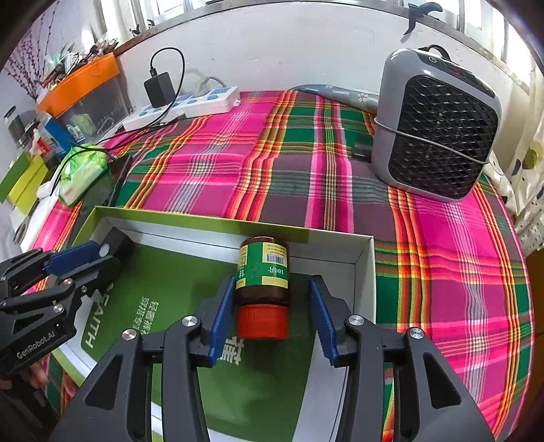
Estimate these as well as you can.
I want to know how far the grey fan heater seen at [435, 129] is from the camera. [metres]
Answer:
0.106 m
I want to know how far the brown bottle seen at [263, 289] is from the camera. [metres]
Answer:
0.102 m
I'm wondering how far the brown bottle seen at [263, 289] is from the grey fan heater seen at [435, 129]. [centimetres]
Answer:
16.4 cm
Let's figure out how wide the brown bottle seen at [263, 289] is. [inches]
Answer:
1.1 in
